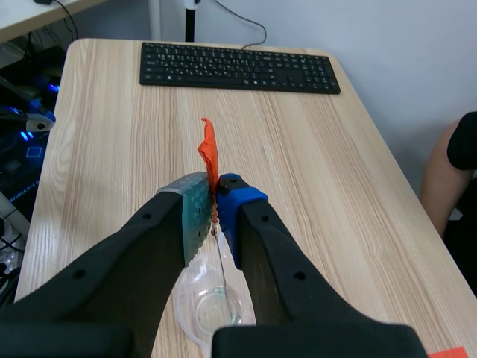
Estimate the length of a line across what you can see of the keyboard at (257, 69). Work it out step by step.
Actual size ≈ 41.0 cm
Edge pixels: (141, 63), (334, 73)
Size in the image = √((334 − 141)² + (73 − 63)²) = 193 px
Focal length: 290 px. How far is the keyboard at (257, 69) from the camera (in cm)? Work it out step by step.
Depth = focal length × actual size ÷ size in the image = 290 × 41.0 ÷ 193 = 61.6 cm
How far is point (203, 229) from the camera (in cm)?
12.6
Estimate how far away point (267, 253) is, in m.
0.074
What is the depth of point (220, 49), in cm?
62.0
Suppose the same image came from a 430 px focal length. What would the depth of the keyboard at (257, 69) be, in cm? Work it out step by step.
Depth = focal length × actual size ÷ size in the image = 430 × 41.0 ÷ 193 = 91.3 cm
